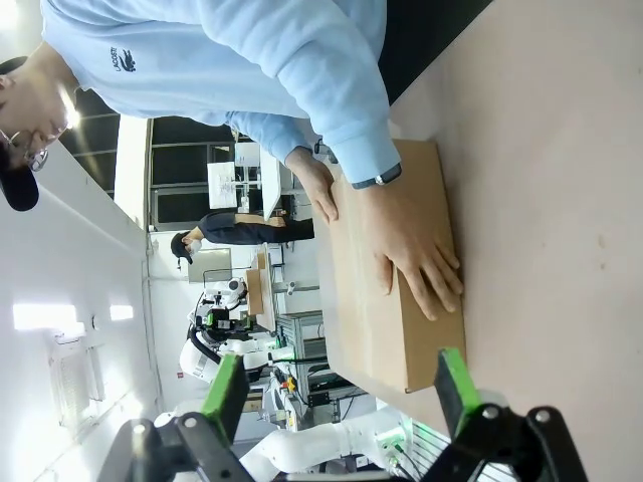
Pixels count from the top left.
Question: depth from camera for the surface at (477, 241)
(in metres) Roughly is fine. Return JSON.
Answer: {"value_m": 0.45}

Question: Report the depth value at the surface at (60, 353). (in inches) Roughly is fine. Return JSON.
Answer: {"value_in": 86}

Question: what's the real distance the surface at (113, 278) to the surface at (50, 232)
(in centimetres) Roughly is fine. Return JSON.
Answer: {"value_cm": 130}

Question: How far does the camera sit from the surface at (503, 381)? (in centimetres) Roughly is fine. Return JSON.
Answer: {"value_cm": 40}

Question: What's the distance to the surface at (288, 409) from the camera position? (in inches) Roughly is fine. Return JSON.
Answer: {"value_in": 92}

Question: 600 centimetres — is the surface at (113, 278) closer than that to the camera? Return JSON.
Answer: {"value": true}

